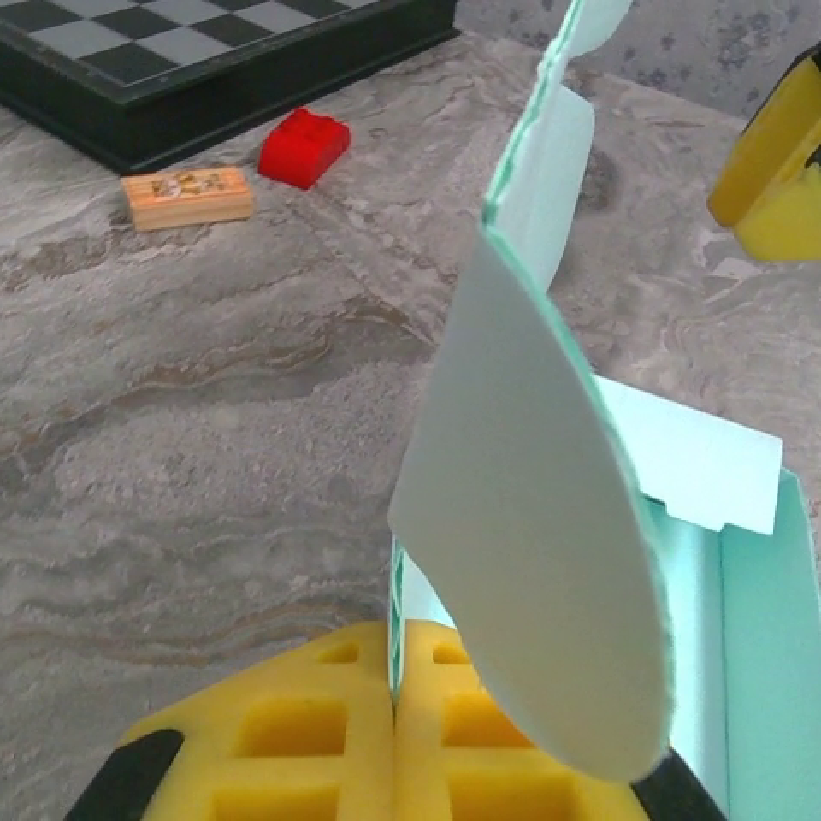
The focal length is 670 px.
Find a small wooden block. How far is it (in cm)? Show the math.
Location: (192, 195)
Edges: (128, 204), (249, 189)
Size in pixels = sqrt((249 - 128)^2 + (204 - 189)^2) = 122 px
Real size ≈ 6.0 cm
Depth = focal length * real size / size in pixels = 670 * 6.0 / 122 = 33.0 cm
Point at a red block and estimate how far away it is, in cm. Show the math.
Location: (307, 144)
Edges: (268, 136), (336, 159)
Size in pixels = sqrt((336 - 268)^2 + (159 - 136)^2) = 72 px
Real size ≈ 4.1 cm
Depth = focal length * real size / size in pixels = 670 * 4.1 / 72 = 38.2 cm
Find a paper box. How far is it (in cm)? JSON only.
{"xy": [717, 505], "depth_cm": 22.4}
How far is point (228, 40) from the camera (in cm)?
40.0
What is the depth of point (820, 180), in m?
0.20
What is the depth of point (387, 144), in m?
0.43
